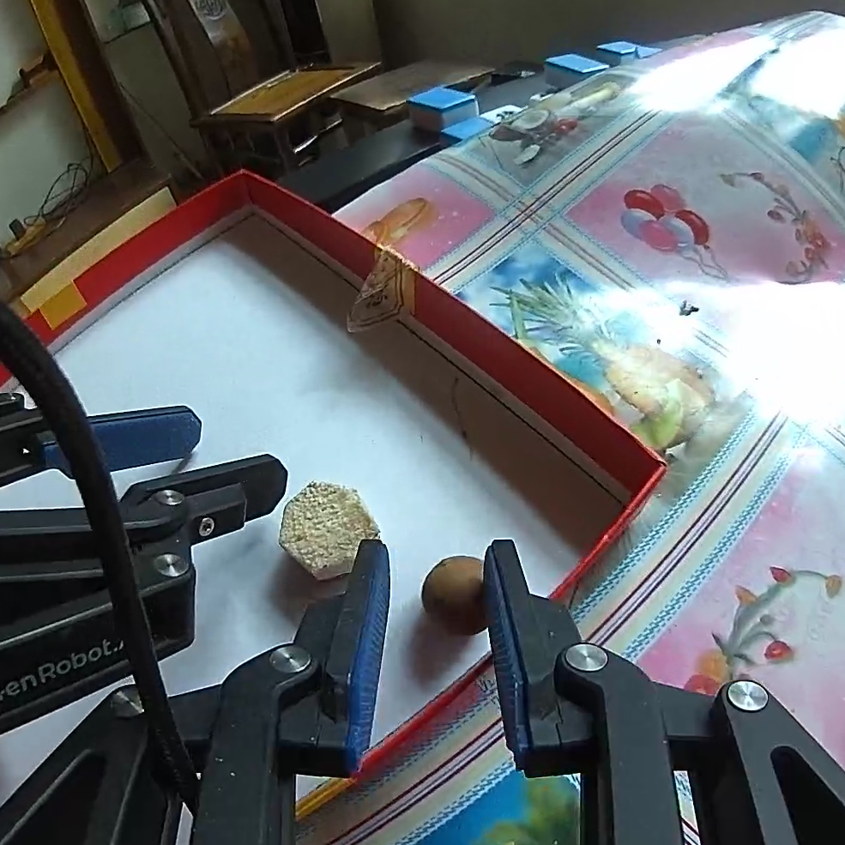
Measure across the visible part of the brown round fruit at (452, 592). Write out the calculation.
True span: about 2.0 cm
Endpoints: (450, 556), (455, 632)
Span in the image = sqrt((455 - 450)^2 + (632 - 556)^2) = 76 px
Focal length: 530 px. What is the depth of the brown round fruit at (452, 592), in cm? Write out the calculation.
Depth = focal length * true span / span in the image = 530 * 2.0 / 76 = 13.9 cm
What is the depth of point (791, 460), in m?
0.16
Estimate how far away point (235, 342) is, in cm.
21.5
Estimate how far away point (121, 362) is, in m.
0.22
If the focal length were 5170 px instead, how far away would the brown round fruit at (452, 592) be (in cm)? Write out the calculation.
Depth = focal length * true span / span in the image = 5170 * 2.0 / 76 = 136.1 cm
